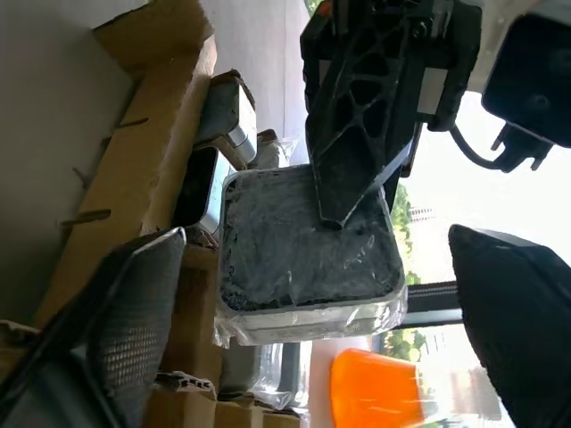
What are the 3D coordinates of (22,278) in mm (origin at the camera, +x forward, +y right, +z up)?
(114, -85, -22)

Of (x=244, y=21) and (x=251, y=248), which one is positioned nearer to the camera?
(x=251, y=248)

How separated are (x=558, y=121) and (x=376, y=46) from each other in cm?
7.4

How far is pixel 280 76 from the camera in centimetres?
39.6

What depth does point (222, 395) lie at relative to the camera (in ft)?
0.522

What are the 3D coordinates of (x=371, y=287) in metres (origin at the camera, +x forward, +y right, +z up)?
(0.091, 0.023, -0.020)

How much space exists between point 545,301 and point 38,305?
14.1 centimetres

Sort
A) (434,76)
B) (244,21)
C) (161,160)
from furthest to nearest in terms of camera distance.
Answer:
(244,21) > (161,160) > (434,76)

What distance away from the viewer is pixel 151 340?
7.5 centimetres

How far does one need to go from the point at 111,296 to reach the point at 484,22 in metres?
0.143

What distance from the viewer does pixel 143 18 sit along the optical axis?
15.5 centimetres

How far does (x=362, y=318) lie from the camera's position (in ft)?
0.310

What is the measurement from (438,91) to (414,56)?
2.0cm

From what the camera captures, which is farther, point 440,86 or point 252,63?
point 252,63

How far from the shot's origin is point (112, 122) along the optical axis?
163 mm

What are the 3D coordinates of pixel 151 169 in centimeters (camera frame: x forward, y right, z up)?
(13.8, -5.1, 1.7)

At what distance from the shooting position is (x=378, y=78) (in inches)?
3.98

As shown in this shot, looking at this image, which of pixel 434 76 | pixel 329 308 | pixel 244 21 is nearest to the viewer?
pixel 329 308

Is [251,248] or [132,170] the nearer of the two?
[251,248]

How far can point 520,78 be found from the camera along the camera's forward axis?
122mm

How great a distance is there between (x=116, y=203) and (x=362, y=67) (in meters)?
0.100

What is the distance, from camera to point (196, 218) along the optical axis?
137 mm

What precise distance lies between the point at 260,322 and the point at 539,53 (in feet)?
0.408
